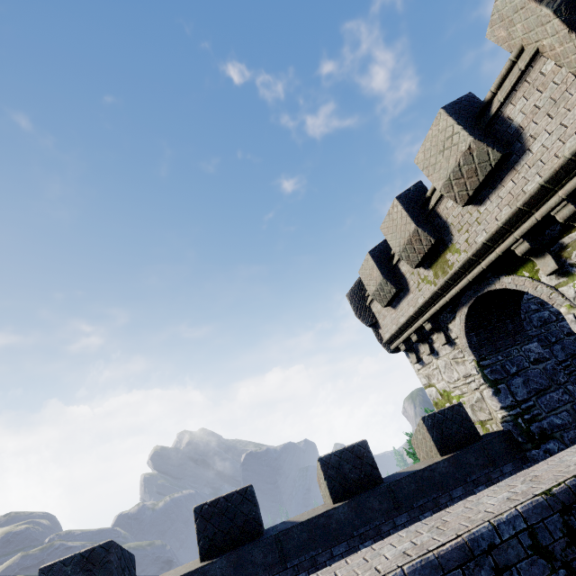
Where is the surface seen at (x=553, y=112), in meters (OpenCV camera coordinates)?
(4.49, -2.97, 4.86)

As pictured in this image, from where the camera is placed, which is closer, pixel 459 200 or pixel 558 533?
pixel 558 533

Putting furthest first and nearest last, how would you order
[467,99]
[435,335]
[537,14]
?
[435,335], [467,99], [537,14]

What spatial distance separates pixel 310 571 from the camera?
578cm

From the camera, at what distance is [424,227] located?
788cm

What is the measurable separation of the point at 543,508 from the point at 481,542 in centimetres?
87

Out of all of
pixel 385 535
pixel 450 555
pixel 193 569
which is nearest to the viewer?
pixel 450 555

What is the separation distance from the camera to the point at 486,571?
115 inches

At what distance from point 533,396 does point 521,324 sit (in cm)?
215

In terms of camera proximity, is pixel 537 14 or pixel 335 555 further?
pixel 335 555

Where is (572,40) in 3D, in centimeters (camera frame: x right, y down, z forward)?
(411, -356, 415)

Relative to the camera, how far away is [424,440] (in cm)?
781

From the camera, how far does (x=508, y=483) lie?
4.00m

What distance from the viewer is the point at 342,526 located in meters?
6.19

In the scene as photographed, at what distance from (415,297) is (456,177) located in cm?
412

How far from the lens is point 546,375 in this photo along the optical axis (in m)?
8.11

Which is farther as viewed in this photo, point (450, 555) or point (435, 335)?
point (435, 335)

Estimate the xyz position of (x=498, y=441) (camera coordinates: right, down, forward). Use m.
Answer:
(5.34, 3.90, 7.31)

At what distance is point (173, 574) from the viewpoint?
5855 millimetres

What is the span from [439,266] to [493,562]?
21.5 ft

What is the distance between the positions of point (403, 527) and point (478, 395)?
433 cm

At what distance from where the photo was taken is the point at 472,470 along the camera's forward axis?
6.93 meters

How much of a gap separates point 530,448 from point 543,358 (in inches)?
106
